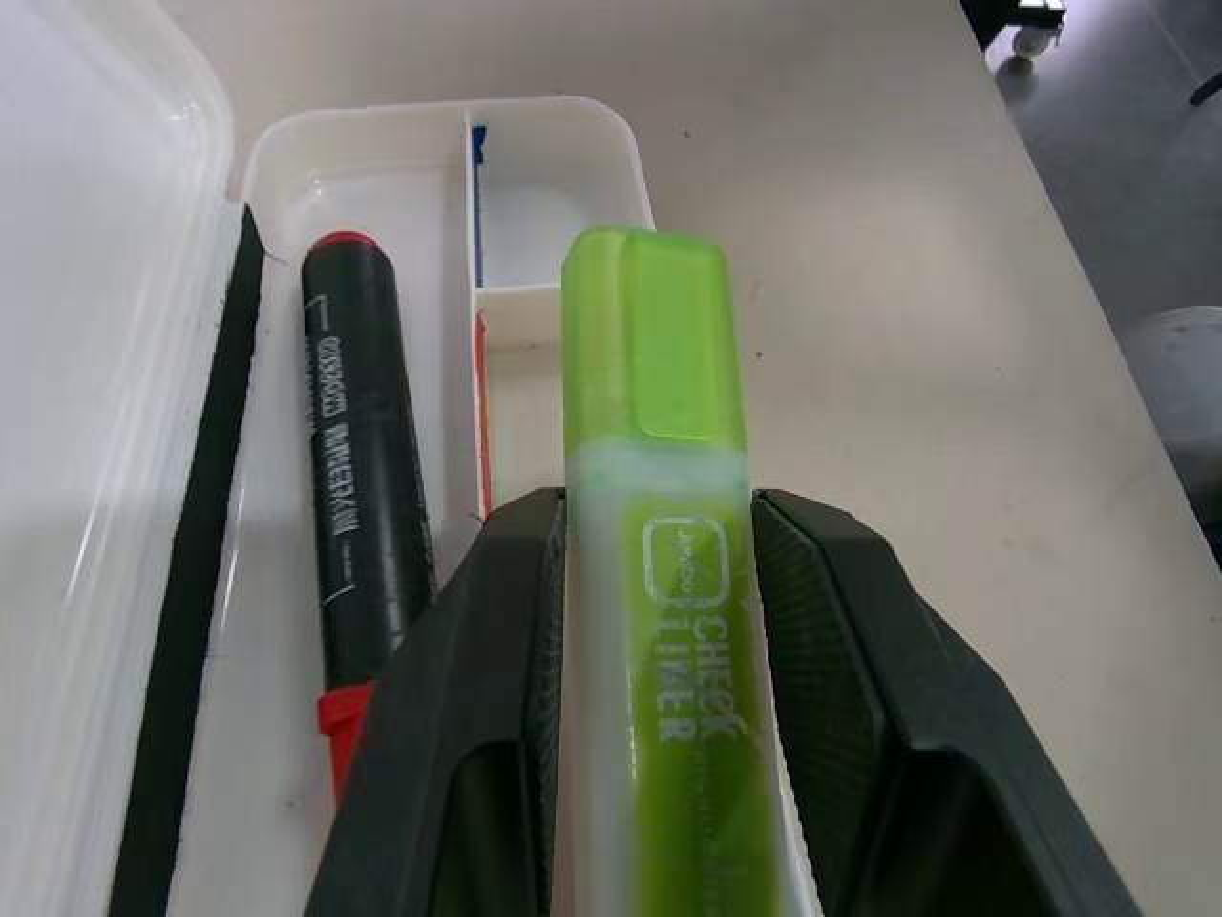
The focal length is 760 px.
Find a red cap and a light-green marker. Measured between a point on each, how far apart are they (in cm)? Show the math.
Red cap: pixel (344, 711), depth ≈ 10.3 cm
Light-green marker: pixel (661, 593), depth ≈ 8.7 cm
Offset in the image plane ≈ 4.7 cm
Depth offset = 10.3 - 8.7 = 1.6 cm
Distance = √(offset in the image plane² + depth offset²) = √(4.7² + 1.6²) = 5.0 cm
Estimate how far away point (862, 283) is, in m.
0.16
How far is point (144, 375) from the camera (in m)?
0.14
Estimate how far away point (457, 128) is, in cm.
18.1
